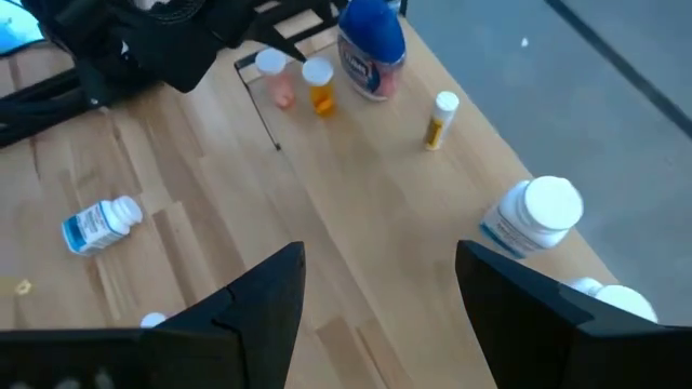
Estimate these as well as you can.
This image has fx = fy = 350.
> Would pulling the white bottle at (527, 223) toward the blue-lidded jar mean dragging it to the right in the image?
no
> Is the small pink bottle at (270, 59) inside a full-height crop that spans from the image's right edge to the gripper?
no
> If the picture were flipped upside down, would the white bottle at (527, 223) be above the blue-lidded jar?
yes
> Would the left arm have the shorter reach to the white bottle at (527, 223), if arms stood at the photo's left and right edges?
no
